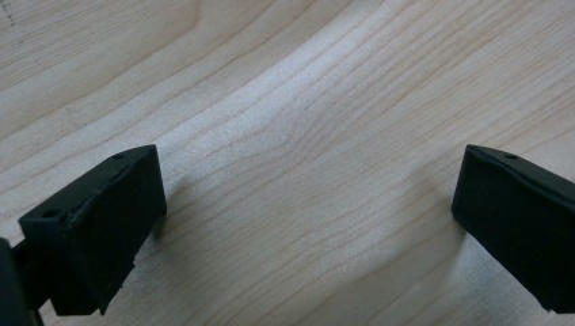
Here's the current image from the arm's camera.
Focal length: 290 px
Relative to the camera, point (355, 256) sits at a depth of 9.0cm.
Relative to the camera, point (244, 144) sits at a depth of 10.2cm.
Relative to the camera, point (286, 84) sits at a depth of 11.0cm.
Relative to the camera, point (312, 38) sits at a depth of 11.6cm.
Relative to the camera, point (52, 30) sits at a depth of 11.6cm.
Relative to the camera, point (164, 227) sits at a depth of 9.3cm.
